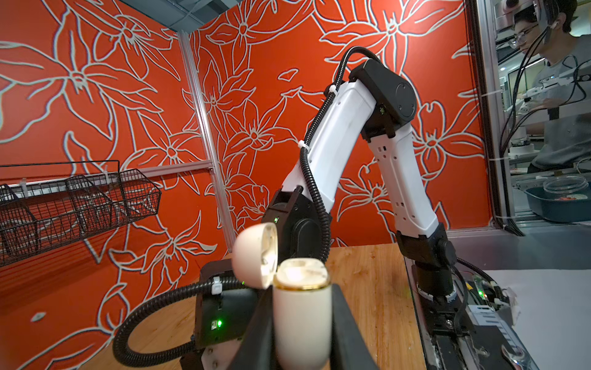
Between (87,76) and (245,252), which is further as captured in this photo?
(87,76)

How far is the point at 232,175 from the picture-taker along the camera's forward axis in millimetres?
956

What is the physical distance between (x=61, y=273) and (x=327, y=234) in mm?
664

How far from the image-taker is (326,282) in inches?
2.84

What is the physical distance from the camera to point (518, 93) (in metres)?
0.560

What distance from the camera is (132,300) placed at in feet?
1.993

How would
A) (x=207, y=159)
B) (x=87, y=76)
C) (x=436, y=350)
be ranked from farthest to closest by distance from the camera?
(x=207, y=159), (x=87, y=76), (x=436, y=350)

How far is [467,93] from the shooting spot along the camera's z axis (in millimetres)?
616

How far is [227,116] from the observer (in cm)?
91.5

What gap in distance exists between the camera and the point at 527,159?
1269 millimetres

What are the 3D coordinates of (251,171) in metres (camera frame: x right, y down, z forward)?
(-0.214, -0.028, 0.916)

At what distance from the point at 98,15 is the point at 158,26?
0.220m

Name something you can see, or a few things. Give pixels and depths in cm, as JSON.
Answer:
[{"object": "open charging case", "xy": [302, 320], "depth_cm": 6.6}]

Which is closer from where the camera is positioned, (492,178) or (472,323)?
(472,323)

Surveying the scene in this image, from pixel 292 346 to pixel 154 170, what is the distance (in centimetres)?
81.0

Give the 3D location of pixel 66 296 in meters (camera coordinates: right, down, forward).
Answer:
(-0.555, 0.261, 0.491)

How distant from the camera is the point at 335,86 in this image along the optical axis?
1.048 ft

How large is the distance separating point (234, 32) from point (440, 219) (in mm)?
1012
